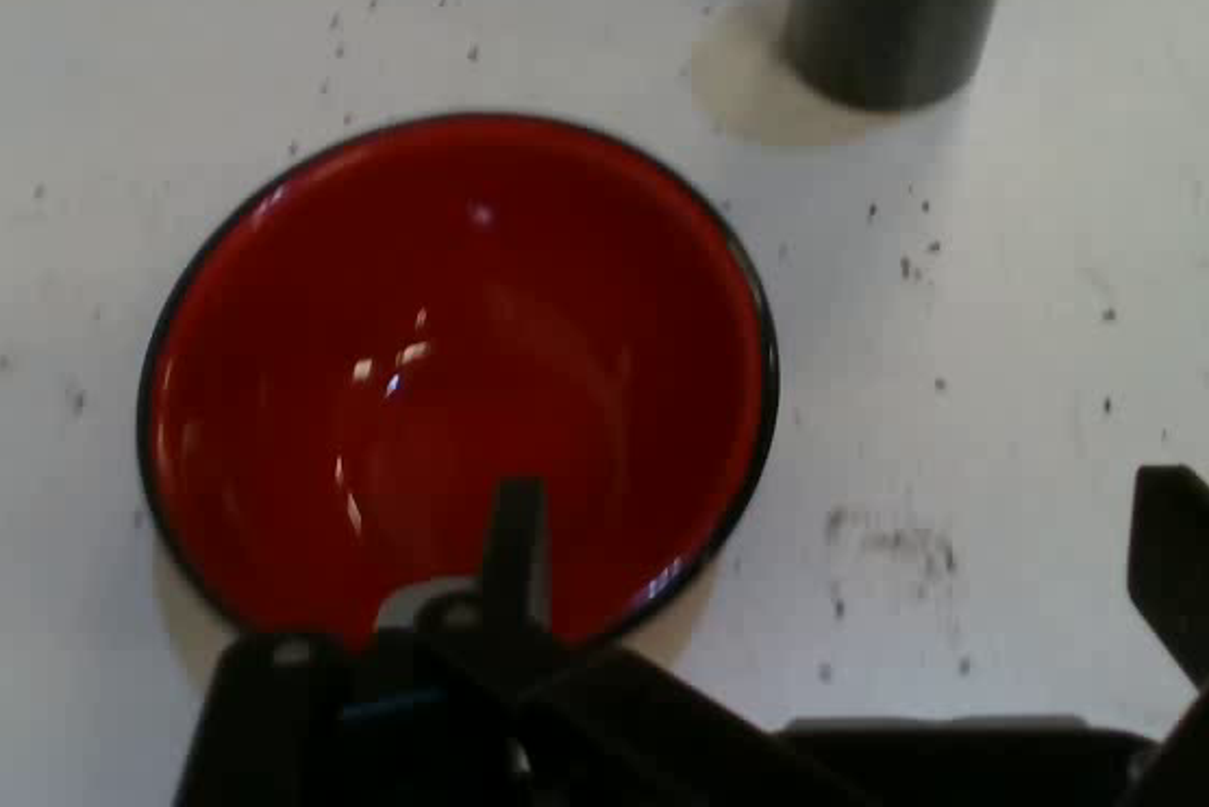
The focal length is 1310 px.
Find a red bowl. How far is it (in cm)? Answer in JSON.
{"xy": [464, 301], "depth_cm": 38.4}
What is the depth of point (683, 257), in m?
0.344
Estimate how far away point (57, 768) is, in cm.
33.6
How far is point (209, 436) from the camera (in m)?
0.337
